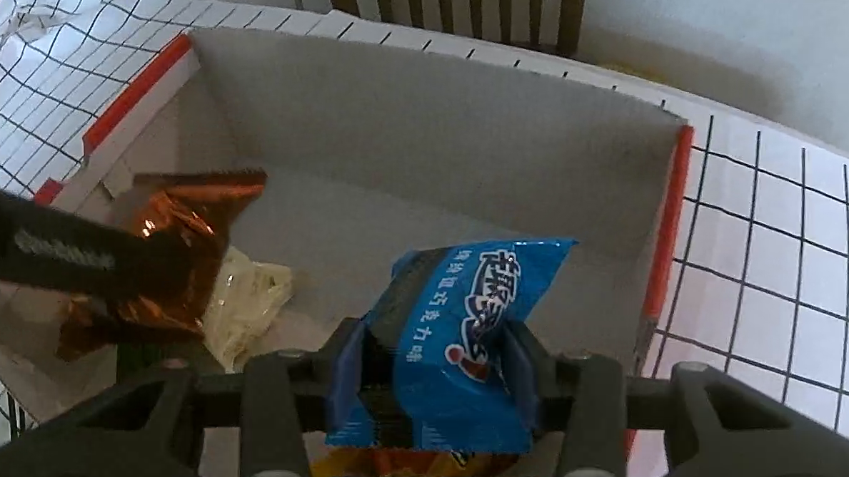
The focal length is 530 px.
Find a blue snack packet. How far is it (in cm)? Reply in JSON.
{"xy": [432, 389], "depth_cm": 11.8}
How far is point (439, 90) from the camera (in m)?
0.249
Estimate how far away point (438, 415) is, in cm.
12.1
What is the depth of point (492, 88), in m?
0.236
